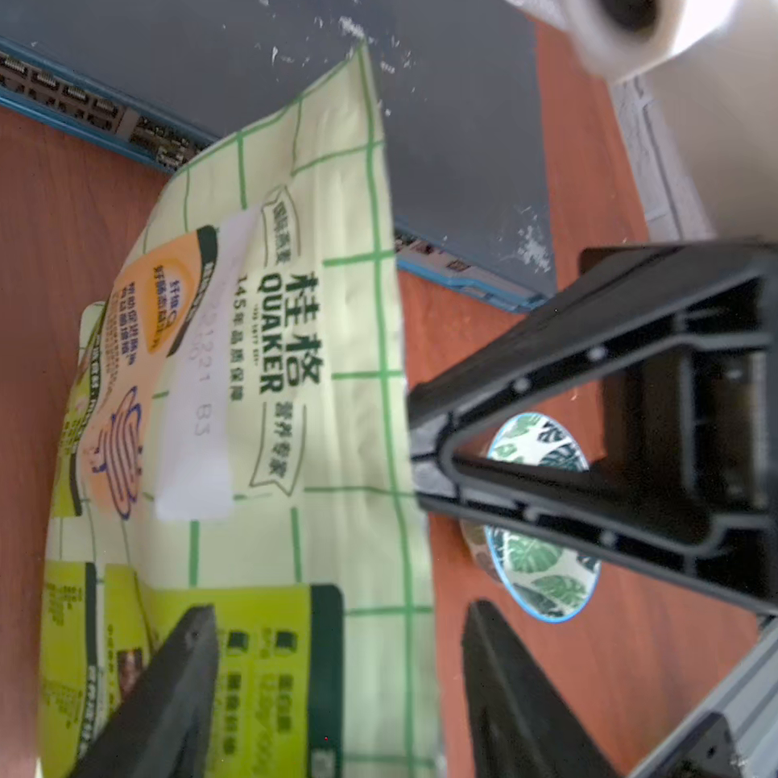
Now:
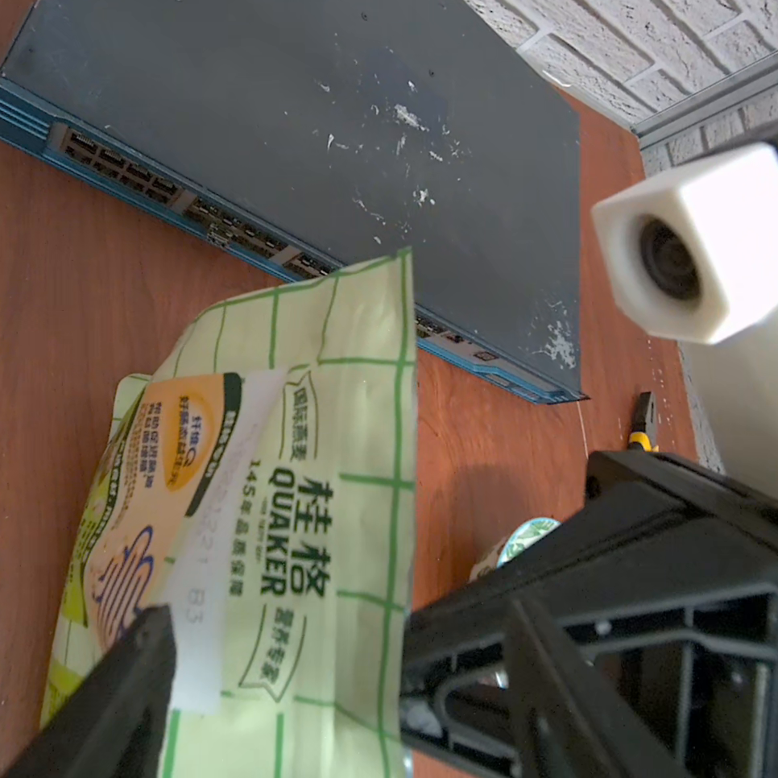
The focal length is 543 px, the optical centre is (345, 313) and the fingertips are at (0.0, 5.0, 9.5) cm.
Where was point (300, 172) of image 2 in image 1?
[246, 87]
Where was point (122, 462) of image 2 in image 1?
[101, 353]
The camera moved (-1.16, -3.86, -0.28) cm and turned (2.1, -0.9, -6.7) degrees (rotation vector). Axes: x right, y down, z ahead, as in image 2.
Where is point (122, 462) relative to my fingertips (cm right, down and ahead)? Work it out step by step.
Match in image 1: (101, 353)
Lens distortion: small
Corrected for the turn = (101, 353) rotated by (-2.1, 0.9, 6.7) degrees = (106, 345)
Disparity in y = 345 - 462 = -117 px
Pixels from centre = 345 - 313 = 32 px
Depth = (focal length × move down - pixels from centre × move ahead) / disparity = (543 × (-3.86) - 32 × (-0.28)) / (-117) = (-2095.98 - (-8.96)) / (-117) = -2087.02 / (-117) = 17.8 cm
Right of the camera ≈ -7.3 cm
Down from the camera ≈ 4.6 cm
Offset = (right, down, depth) - fingertips = (-7.3, 4.6, 17.8) - (0.0, 5.0, 9.5) = (-7.3, -0.4, 8.3) cm
Would the fingertips close on that exact spot? no
